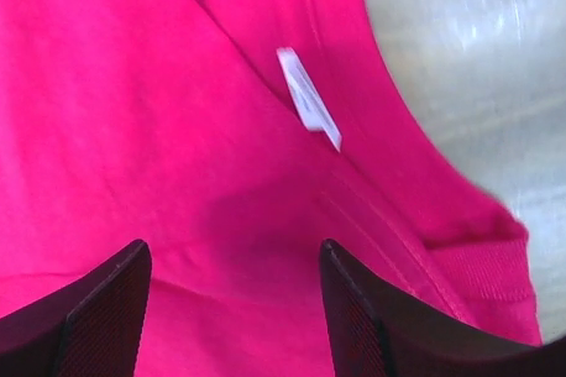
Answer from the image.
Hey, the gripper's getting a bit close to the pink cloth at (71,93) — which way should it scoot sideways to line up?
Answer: left
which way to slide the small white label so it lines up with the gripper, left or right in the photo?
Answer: left
